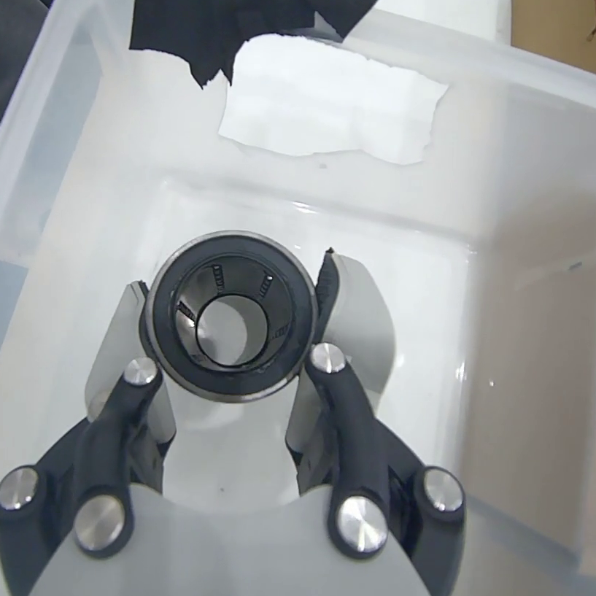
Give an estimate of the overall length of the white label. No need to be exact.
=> Somewhere around 7 cm.
